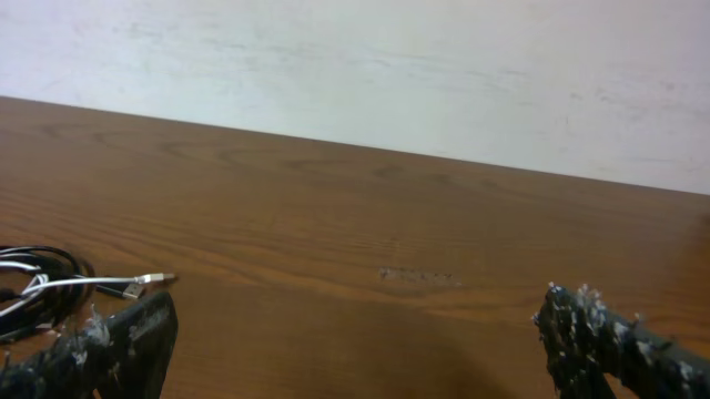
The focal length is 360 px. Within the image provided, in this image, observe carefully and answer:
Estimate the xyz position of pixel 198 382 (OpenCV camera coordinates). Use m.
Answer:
(-0.107, 0.129, 0.248)

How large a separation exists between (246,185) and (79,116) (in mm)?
384

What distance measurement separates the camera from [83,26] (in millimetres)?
583

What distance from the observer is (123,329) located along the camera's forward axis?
0.075 m

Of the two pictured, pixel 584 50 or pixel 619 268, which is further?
pixel 584 50

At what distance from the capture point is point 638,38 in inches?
19.44

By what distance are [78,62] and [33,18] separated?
0.084 metres

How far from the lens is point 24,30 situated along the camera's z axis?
60.0 cm

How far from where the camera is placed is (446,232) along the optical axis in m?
0.429

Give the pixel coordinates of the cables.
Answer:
[40, 289]

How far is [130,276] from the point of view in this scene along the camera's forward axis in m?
0.324

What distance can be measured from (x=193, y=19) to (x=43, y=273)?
0.429m

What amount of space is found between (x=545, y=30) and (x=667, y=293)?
0.365m

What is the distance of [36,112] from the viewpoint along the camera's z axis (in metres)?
0.620

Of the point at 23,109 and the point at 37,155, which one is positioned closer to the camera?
the point at 37,155

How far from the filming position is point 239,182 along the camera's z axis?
48.4cm

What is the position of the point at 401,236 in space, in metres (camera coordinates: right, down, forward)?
(0.056, 0.044, 0.412)

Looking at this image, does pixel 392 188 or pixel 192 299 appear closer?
pixel 192 299
